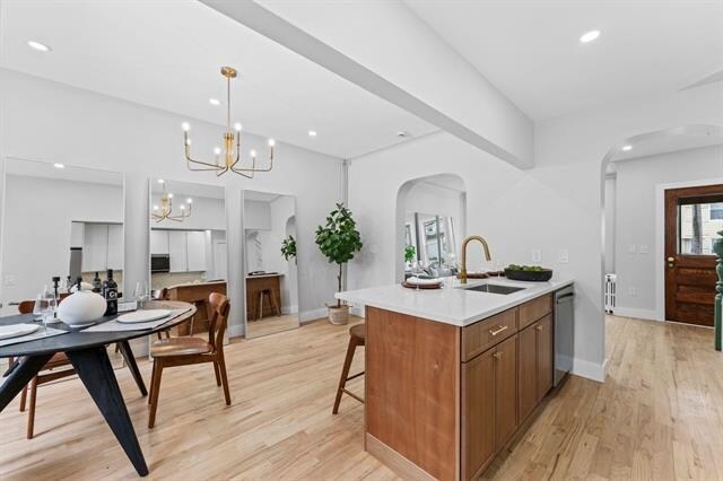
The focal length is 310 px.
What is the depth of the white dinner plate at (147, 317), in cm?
209.4
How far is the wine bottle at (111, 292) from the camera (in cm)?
225.6
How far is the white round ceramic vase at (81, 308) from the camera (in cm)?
192.2
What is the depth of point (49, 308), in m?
1.923
